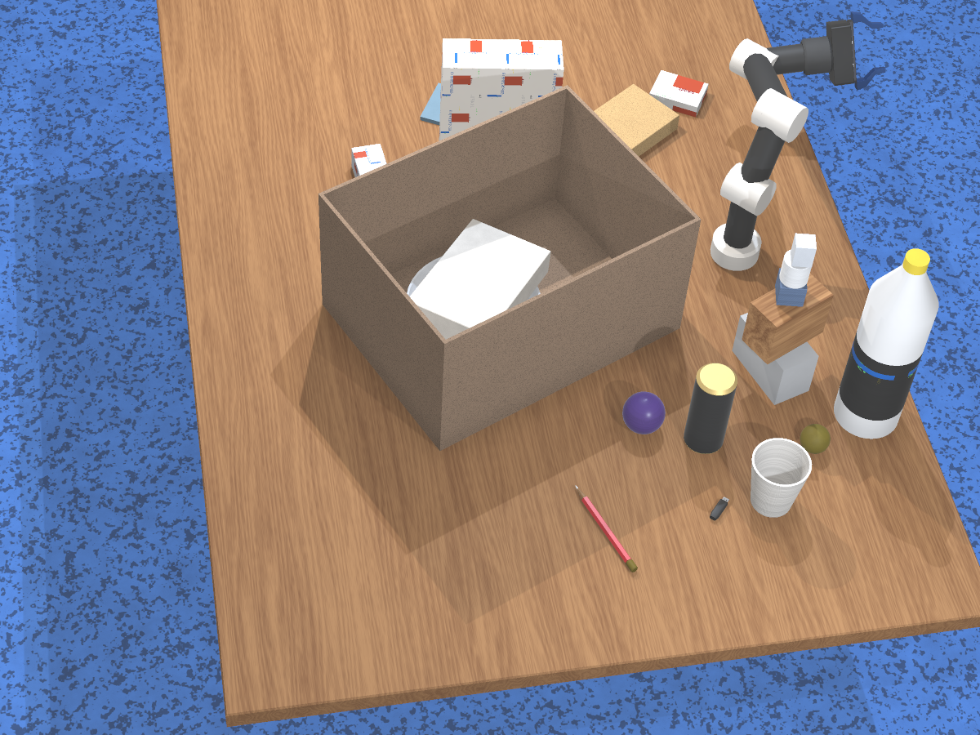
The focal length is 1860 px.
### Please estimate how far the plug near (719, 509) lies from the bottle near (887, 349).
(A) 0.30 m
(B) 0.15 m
(A)

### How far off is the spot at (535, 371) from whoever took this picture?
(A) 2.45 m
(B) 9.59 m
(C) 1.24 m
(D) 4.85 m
(A)

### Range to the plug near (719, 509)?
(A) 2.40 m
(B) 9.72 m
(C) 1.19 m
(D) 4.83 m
(A)

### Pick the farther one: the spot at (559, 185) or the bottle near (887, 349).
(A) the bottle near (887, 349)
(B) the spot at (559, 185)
(B)

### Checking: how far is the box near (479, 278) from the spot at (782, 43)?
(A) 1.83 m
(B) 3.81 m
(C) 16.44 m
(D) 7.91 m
(A)

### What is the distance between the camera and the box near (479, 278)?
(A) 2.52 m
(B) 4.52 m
(A)

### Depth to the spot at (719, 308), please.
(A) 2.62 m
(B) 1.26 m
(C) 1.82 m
(A)

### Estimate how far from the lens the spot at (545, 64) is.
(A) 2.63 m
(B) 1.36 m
(A)

